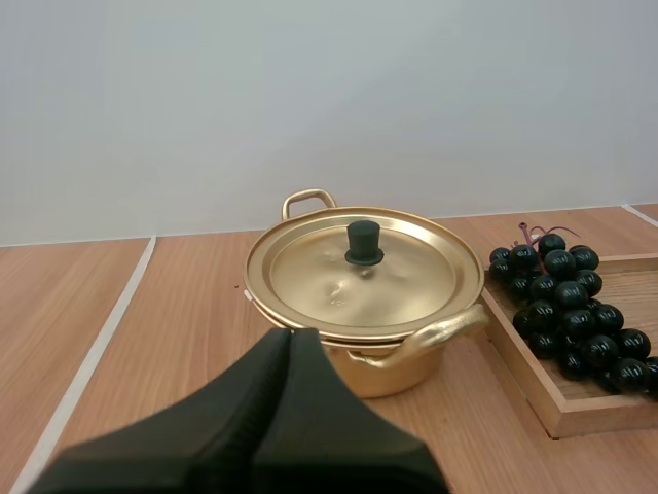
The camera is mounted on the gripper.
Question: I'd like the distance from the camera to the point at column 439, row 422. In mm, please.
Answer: 263 millimetres

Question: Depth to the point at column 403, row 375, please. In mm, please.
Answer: 261 millimetres

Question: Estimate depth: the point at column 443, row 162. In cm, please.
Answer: 49 centimetres

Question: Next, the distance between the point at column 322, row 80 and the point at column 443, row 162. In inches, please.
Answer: 7 inches

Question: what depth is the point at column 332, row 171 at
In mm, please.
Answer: 476 millimetres

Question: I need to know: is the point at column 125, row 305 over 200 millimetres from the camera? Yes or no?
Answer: yes

